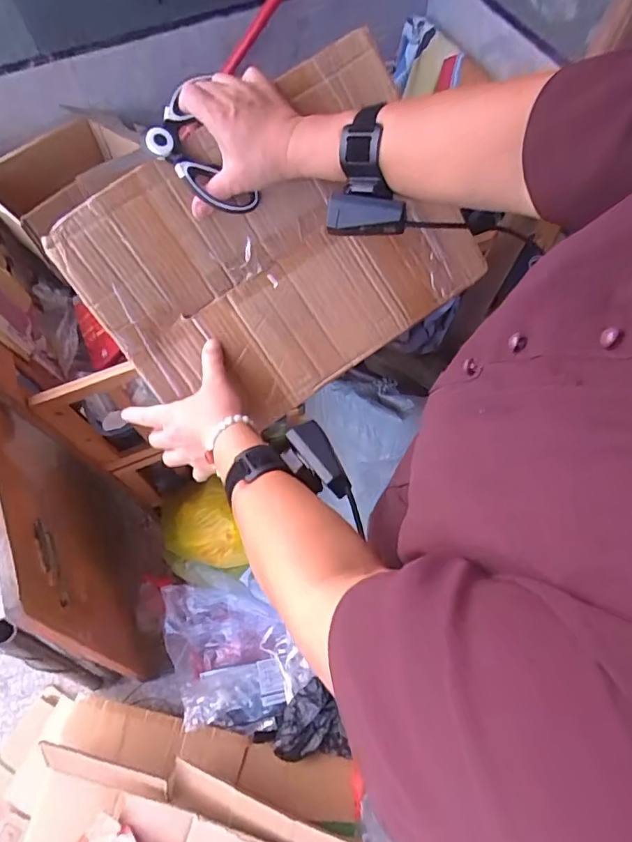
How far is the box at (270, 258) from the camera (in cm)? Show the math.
Edges: (72, 287), (393, 83)
True size ≈ 40.9 cm
Size in the image = √((393 − 72)² + (287 − 83)²) = 380 px
Focal length ≈ 480 px
Distance from the camera = focal length × true size / size in the image = 480 × 40.9 / 380 = 51.7 cm
